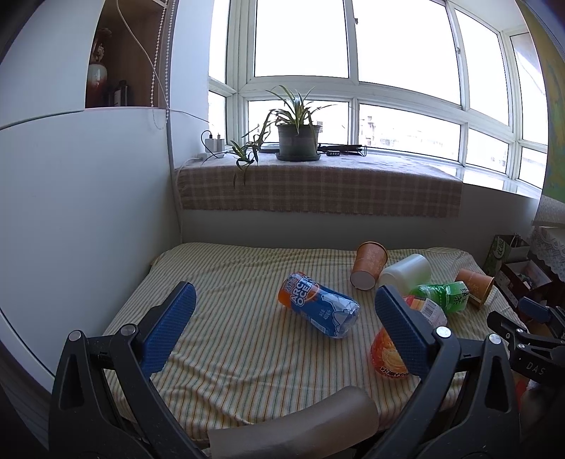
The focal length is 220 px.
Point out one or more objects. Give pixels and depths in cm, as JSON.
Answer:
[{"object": "blue bottle", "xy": [320, 304], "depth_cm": 29.4}]

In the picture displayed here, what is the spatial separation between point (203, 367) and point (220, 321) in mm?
93

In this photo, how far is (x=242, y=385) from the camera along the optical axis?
222 mm

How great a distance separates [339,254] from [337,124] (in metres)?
1.014

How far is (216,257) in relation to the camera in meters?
0.507

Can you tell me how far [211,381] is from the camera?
0.724ft

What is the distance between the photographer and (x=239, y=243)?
2.195 ft

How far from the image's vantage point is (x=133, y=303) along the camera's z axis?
0.340m

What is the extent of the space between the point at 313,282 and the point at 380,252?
0.566 feet

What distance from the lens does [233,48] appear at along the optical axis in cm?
98.8

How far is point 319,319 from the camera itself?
0.935ft

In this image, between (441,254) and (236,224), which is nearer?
(441,254)

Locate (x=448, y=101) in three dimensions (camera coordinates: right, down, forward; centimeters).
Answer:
(119.0, -88.5, 104.7)

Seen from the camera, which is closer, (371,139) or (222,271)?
(222,271)

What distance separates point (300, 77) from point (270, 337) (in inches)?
52.17

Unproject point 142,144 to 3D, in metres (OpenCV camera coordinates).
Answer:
(-0.367, -0.204, 0.451)

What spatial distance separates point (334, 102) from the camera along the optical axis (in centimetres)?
116.7

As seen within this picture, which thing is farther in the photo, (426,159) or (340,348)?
(426,159)
